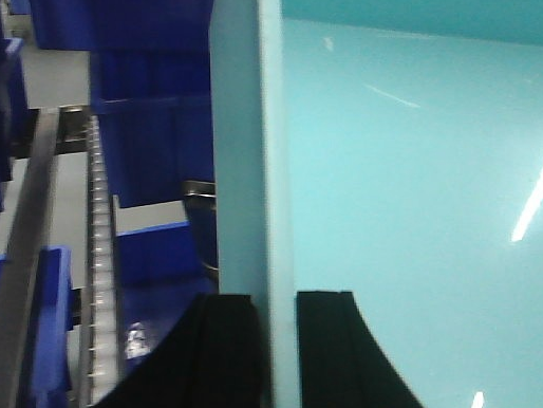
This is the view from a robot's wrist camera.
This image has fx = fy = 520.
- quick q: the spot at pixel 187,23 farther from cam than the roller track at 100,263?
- yes
